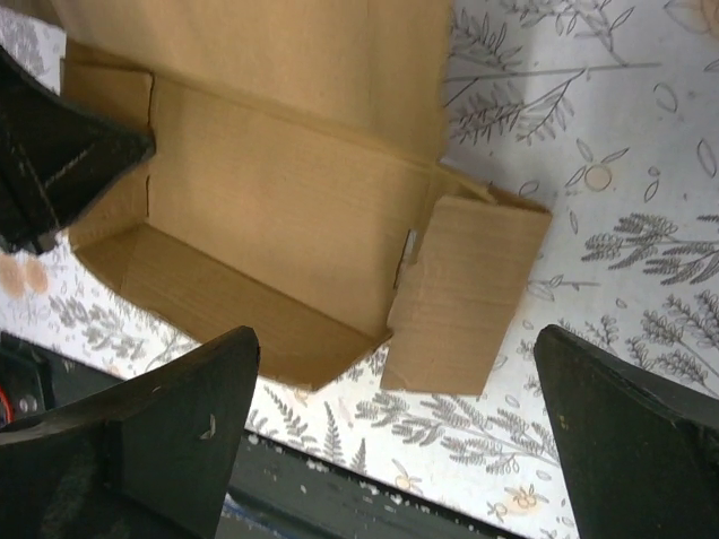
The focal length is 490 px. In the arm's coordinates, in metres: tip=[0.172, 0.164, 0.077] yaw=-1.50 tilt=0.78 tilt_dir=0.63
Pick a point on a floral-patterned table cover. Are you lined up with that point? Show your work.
Floral-patterned table cover: pixel (665, 115)
Going straight down, the gripper lands at: (452, 300)
Offset right in the image ≈ 0.066 m
Offset up in the image ≈ 0.067 m
Image right, in the arm's axes = (cos(yaw), sin(yaw)) = (cos(-1.50), sin(-1.50)) = (0.071, -0.997)
Image up, in the arm's axes = (-sin(yaw), cos(yaw)) = (0.997, 0.071)
Move = offset right × image right + offset up × image up = 0.066 × (0.071, -0.997) + 0.067 × (0.997, 0.071) = (0.071, -0.061) m
Goal = tip + move = (0.172, 0.164) + (0.071, -0.061) = (0.243, 0.103) m
Distance to move = √(0.071² + (-0.061)²) = 0.094 m
Lined up (within 0.02 m)? 0.094 ≥ 0.02, so no
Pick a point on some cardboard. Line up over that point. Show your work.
Cardboard: pixel (252, 232)
Going straight down, the gripper lands at: (452, 300)
Offset right in the image ≈ -0.126 m
Offset up in the image ≈ 0.016 m
Image right, in the arm's axes = (cos(yaw), sin(yaw)) = (cos(-1.50), sin(-1.50)) = (0.071, -0.997)
Image up, in the arm's axes = (-sin(yaw), cos(yaw)) = (0.997, 0.071)
Move = offset right × image right + offset up × image up = -0.126 × (0.071, -0.997) + 0.016 × (0.997, 0.071) = (0.007, 0.127) m
Goal = tip + move = (0.172, 0.164) + (0.007, 0.127) = (0.179, 0.291) m
Distance to move = √(0.007² + 0.127²) = 0.127 m
Lined up before the move (within 0.02 m)? 0.127 ≥ 0.02, so no
